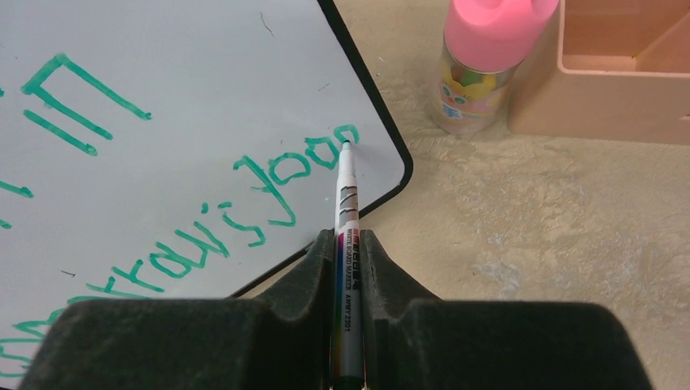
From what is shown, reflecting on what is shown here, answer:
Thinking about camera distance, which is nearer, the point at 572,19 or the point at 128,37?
the point at 128,37

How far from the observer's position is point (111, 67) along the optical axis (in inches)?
5.26

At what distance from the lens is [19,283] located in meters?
0.180

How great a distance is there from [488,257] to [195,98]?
0.661ft

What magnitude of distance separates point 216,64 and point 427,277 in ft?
0.602

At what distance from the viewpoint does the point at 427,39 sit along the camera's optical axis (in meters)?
0.271

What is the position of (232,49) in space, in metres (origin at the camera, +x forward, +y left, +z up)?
(0.142, 0.048, 0.061)

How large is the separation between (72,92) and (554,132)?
265 mm

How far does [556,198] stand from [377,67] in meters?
0.162

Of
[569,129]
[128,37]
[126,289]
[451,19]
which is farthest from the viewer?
[569,129]

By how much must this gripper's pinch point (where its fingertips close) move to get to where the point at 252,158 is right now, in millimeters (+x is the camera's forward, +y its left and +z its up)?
(26, 48, 36)

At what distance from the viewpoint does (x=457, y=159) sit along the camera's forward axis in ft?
0.833

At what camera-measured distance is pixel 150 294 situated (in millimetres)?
213

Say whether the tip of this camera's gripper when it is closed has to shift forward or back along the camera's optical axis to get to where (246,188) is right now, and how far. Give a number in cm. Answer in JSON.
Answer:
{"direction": "forward", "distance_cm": 3.6}

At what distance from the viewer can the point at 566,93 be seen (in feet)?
0.602

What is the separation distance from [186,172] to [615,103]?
22.5 centimetres

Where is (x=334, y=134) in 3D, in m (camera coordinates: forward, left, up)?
(0.179, 0.009, 0.034)

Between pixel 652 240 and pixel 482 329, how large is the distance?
267 mm

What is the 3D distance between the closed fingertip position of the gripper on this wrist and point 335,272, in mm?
38

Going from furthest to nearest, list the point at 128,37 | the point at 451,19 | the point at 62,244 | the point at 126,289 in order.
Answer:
the point at 126,289 > the point at 62,244 > the point at 451,19 > the point at 128,37

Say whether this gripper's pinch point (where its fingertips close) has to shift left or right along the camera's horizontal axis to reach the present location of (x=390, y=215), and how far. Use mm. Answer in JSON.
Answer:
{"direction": "right", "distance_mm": 30}

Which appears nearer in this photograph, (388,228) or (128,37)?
(128,37)

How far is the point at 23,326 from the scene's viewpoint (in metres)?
0.197

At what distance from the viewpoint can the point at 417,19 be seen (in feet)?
0.903

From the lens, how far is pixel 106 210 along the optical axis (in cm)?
17.0

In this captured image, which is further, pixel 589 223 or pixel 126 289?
pixel 589 223

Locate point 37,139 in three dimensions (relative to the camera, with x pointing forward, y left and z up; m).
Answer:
(0.141, 0.127, 0.025)
